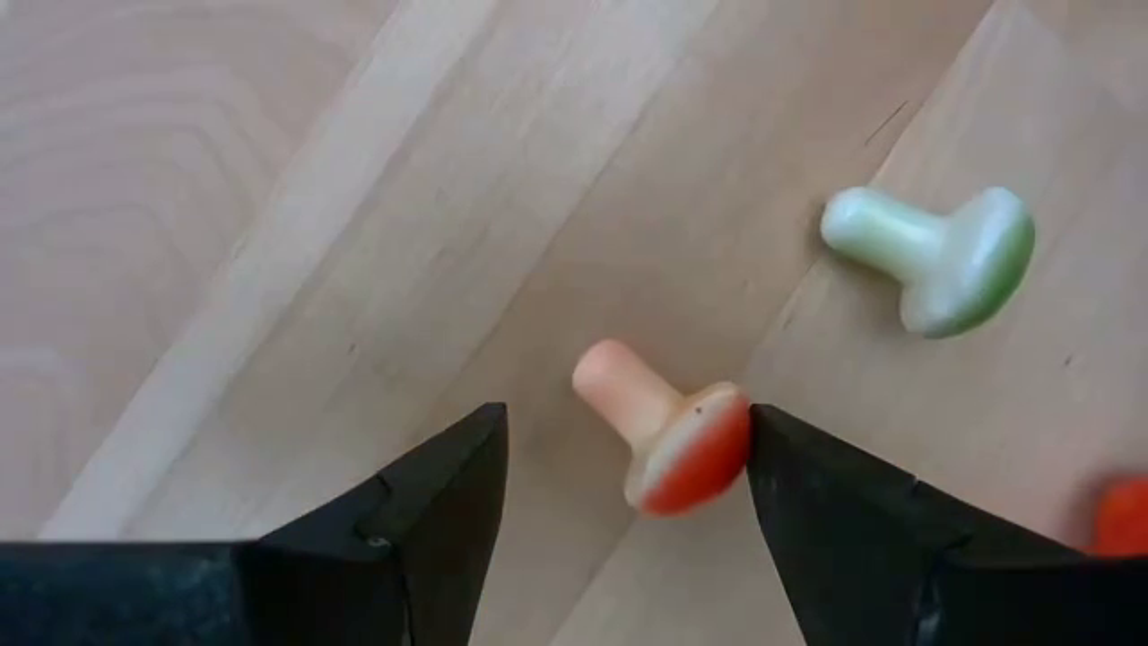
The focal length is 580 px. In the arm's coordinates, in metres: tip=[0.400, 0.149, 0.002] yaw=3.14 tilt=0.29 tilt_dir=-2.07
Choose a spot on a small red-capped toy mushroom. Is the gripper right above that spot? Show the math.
Small red-capped toy mushroom: at (668, 436)
Where the gripper would land: (633, 430)
Error right in the picture ≈ 0.003 m
Error up in the picture ≈ 0.003 m
Picture right, in the arm's axes = (cos(yaw), sin(yaw)) = (cos(3.14), sin(3.14)) = (-1.000, 0.002)
Picture up, in the arm's axes = (-sin(yaw), cos(yaw)) = (-0.002, -1.000)
Move = error right × picture right + error up × picture up = 0.003 × (-1.000, 0.002) + 0.003 × (-0.002, -1.000) = (-0.003, -0.003) m
Goal = tip + move = (0.400, 0.149) + (-0.003, -0.003) = (0.397, 0.146) m
Length of the move = √((-0.003)² + (-0.003)²) = 0.004 m
Lined up (within 0.02 m)? 0.004 < 0.02, so yes
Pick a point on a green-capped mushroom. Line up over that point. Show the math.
Green-capped mushroom: at (933, 255)
Where the gripper would land: (633, 430)
Error right in the picture ≈ 0.052 m
Error up in the picture ≈ 0.032 m
Picture right, in the arm's axes = (cos(yaw), sin(yaw)) = (cos(3.14), sin(3.14)) = (-1.000, 0.002)
Picture up, in the arm's axes = (-sin(yaw), cos(yaw)) = (-0.002, -1.000)
Move = error right × picture right + error up × picture up = 0.052 × (-1.000, 0.002) + 0.032 × (-0.002, -1.000) = (-0.052, -0.032) m
Goal = tip + move = (0.400, 0.149) + (-0.052, -0.032) = (0.348, 0.117) m
Length of the move = √((-0.052)² + (-0.032)²) = 0.061 m
Already lined up (within 0.02 m)? 0.061 ≥ 0.02, so no
